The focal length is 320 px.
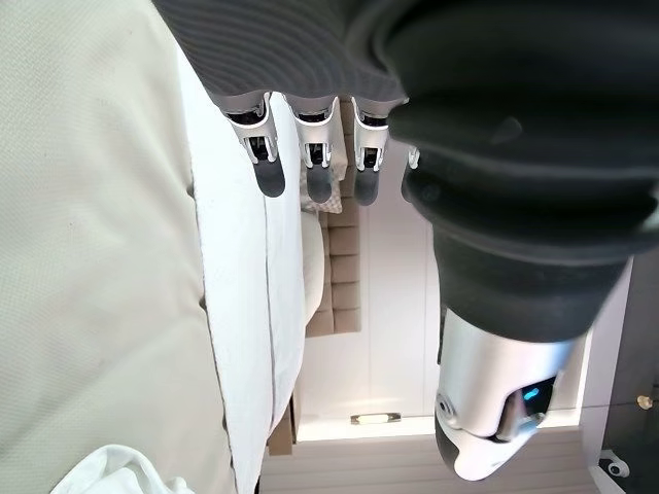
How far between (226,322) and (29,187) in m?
0.384

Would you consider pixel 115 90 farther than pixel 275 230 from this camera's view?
No

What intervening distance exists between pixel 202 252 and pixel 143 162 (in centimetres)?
16.4

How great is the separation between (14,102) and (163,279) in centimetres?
20.7

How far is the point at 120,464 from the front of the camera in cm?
27.2

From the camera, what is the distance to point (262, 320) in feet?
2.729

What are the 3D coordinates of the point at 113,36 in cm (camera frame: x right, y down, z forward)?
(-21.3, -21.9, 30.2)

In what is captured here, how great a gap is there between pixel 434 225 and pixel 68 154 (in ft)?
1.005

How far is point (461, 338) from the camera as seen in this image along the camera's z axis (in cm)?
6.4

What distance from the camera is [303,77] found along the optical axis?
76 mm

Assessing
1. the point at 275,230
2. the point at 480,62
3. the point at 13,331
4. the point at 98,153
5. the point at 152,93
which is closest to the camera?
the point at 480,62

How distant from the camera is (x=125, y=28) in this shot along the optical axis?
0.319 metres

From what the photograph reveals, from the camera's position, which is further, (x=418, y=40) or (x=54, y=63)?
(x=54, y=63)

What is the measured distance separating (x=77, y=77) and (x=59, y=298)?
18.0 cm

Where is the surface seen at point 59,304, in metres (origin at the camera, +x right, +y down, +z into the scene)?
(-0.210, 0.029, 0.240)

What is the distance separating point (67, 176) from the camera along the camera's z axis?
24.9cm

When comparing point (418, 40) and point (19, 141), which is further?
point (19, 141)

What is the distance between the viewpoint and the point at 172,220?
1.302ft

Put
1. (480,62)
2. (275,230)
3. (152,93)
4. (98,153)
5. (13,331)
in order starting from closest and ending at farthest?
(480,62)
(13,331)
(98,153)
(152,93)
(275,230)

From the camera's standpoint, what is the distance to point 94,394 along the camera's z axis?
0.274 meters

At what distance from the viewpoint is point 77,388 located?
0.258 meters

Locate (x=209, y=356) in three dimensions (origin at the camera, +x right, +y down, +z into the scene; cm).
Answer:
(-20.0, 14.2, 50.0)

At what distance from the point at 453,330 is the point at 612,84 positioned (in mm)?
46
